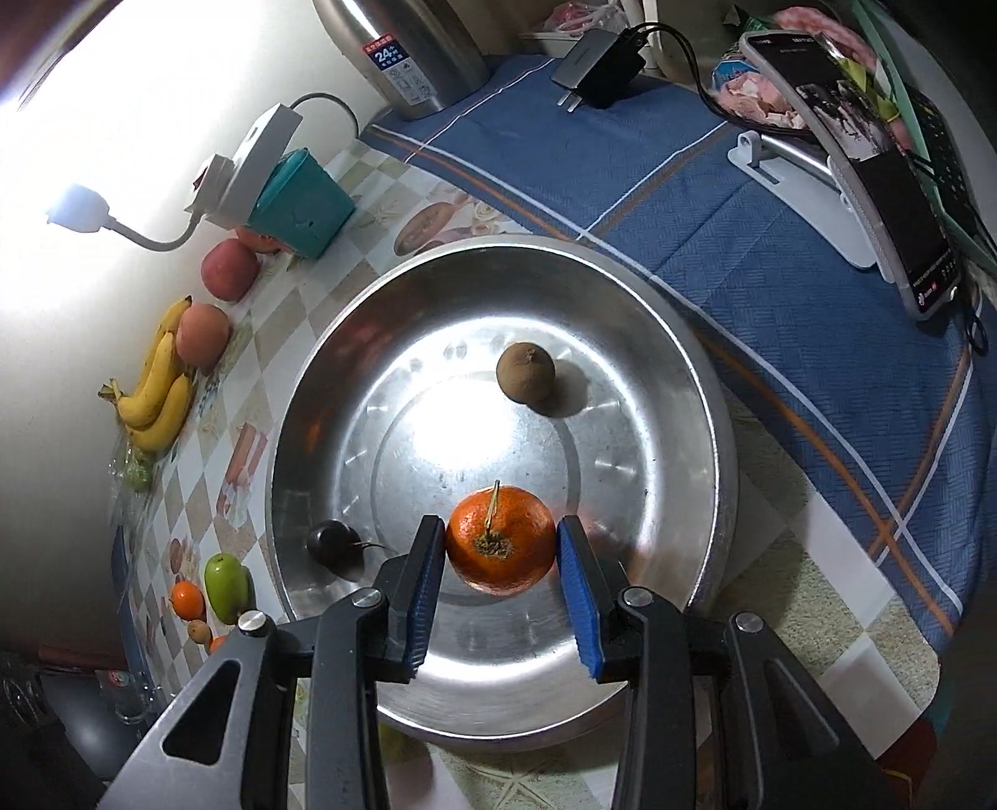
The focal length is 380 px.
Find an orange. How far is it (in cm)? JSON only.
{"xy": [506, 555], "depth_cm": 11.2}
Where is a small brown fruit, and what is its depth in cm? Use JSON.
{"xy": [524, 369], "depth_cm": 15.7}
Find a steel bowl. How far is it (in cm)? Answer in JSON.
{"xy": [399, 420], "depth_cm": 20.6}
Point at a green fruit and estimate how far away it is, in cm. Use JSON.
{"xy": [226, 583], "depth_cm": 21.3}
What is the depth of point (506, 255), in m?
0.169
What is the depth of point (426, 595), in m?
0.088
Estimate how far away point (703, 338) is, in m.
0.148
